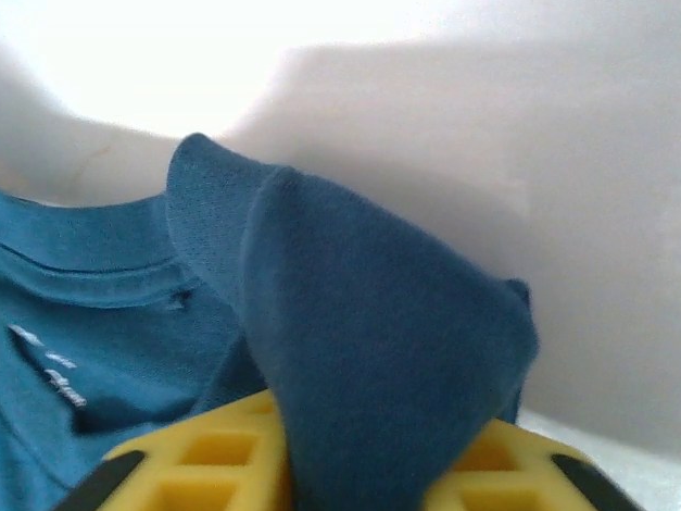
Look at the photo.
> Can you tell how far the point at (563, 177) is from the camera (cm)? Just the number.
8.4
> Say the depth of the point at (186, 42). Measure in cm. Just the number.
11.9
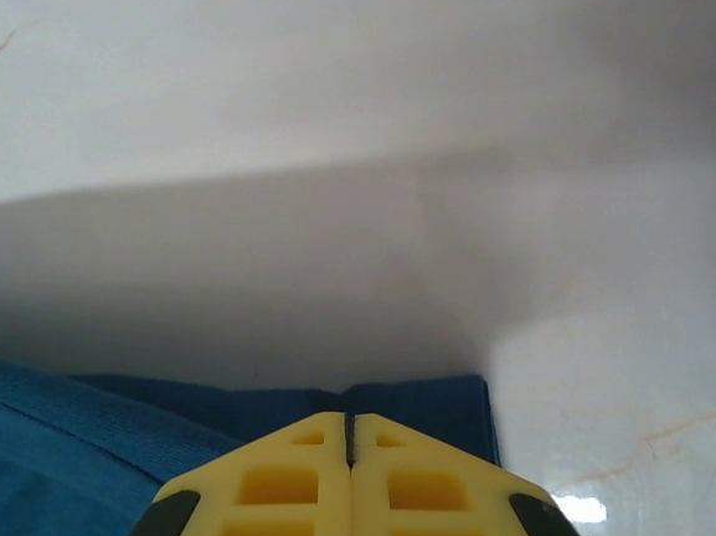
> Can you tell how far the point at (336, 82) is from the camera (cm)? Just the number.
15.4
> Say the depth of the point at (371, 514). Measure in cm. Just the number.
6.2
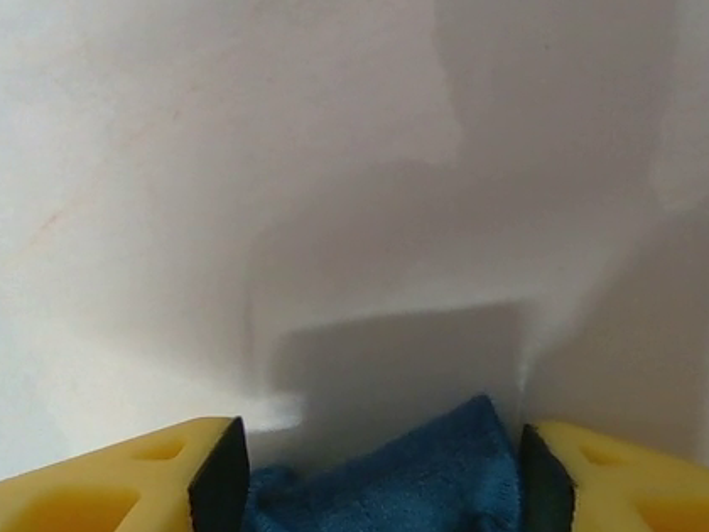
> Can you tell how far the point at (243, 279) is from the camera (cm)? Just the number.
9.8
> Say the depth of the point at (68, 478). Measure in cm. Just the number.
7.5
